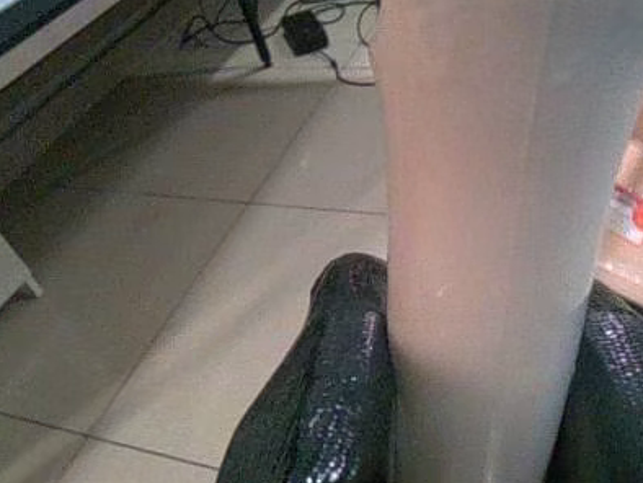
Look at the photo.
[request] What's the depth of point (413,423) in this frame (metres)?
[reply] About 0.070 m
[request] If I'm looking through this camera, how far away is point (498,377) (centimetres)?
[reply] About 6.3 cm
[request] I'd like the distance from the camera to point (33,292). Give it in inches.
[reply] About 49.2 in
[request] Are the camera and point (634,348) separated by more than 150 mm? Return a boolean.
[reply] False
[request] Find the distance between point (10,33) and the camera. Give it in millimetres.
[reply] About 448 mm
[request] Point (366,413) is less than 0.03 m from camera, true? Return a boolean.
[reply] False
